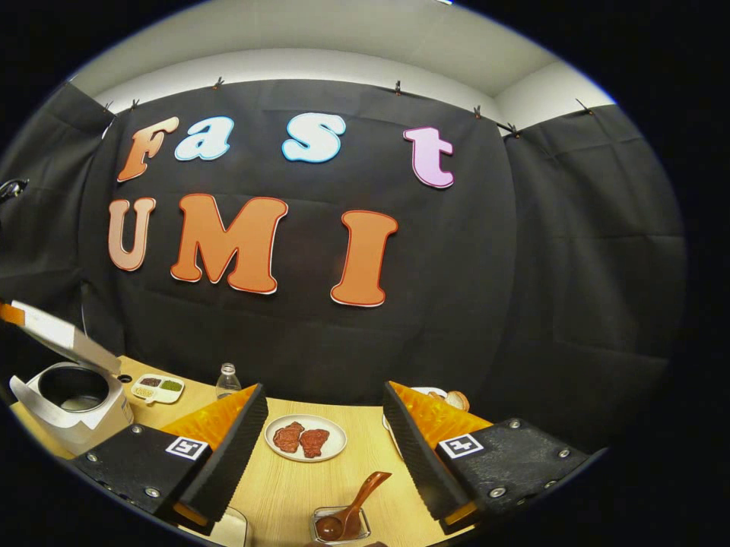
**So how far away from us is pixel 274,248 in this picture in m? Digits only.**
0.657

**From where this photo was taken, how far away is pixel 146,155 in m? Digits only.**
0.537

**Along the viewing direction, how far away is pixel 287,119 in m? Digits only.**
0.640

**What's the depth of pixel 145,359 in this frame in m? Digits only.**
0.586

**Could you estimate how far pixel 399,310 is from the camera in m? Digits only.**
0.737

